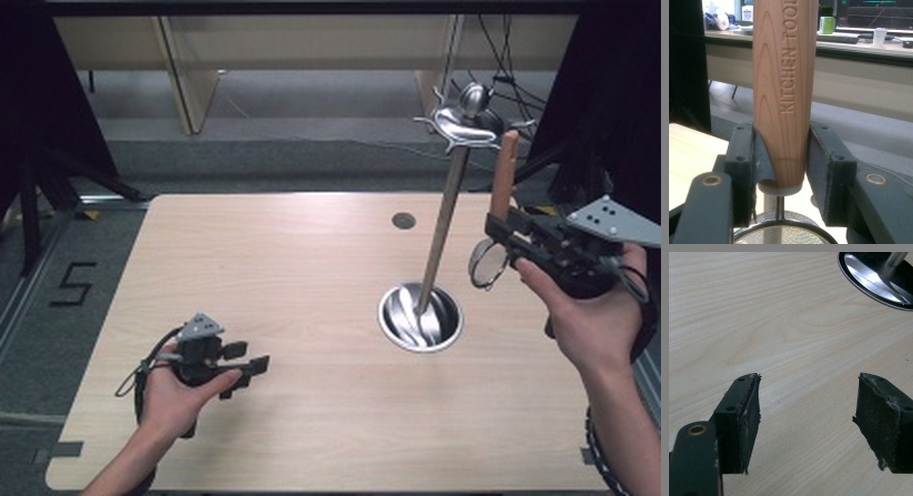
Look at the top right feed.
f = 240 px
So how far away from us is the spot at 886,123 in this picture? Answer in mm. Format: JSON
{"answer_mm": 1857}
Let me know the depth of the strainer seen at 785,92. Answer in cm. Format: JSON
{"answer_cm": 8.8}
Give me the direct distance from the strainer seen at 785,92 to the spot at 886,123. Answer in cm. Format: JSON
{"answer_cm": 189.9}
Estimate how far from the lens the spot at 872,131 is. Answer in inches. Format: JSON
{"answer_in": 68.8}
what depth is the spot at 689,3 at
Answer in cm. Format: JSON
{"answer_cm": 110.4}
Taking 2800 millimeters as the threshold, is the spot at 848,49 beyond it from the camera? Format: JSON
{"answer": false}
